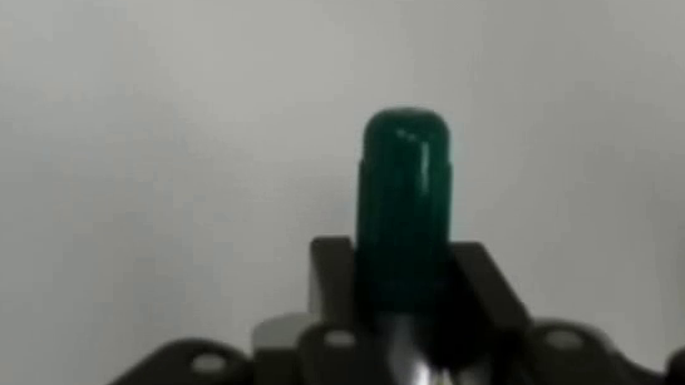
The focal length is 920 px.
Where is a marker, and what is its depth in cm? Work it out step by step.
Location: (403, 183)
Edge pixels: (356, 266), (444, 270)
Apparent span = √((444 − 356)² + (270 − 266)²) = 88 px
Actual span ≈ 1.5 cm
Depth = focal length × actual span ÷ apparent span = 920 × 1.5 ÷ 88 = 15.7 cm
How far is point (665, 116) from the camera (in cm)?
21.9
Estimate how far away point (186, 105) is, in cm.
22.4
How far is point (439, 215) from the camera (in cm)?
15.8
